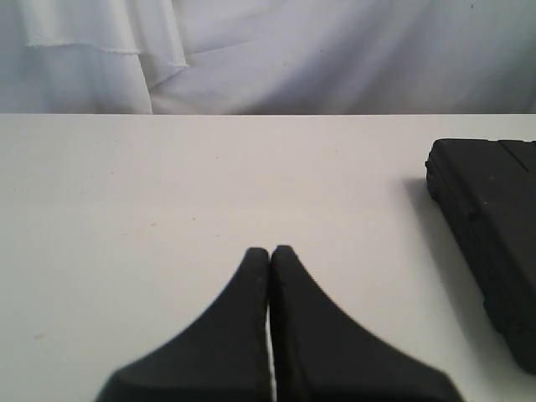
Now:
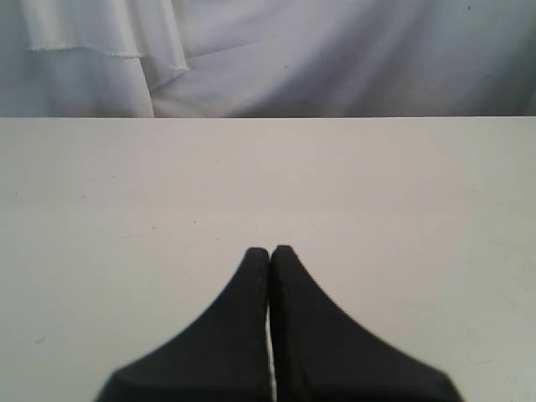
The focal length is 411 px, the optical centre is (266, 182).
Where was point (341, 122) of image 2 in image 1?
[341, 120]
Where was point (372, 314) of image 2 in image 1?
[371, 314]
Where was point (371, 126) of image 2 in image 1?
[371, 124]
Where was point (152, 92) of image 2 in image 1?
[151, 89]
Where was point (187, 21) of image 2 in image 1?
[186, 18]
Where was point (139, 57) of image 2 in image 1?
[138, 54]
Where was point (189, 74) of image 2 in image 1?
[188, 71]
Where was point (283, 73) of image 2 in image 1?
[283, 71]
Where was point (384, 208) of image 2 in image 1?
[384, 207]
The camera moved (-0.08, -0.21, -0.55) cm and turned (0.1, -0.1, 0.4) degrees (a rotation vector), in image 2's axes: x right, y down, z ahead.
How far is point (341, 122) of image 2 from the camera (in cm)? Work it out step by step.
In image 1: (341, 120)
Lens distortion: small
With the camera's turn undone = (341, 120) rotated by (-0.1, 0.1, -0.4) degrees = (341, 120)
Disparity in y = 120 − 122 = -2 px, too small to triangulate
Depth ≈ 67.4 cm
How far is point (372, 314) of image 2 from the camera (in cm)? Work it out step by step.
In image 1: (371, 314)
Lens distortion: small
With the camera's turn undone = (371, 314) rotated by (-0.1, 0.1, -0.4) degrees = (373, 314)
Disparity in x = 373 − 372 = 1 px, too small to triangulate
Depth ≈ 34.1 cm
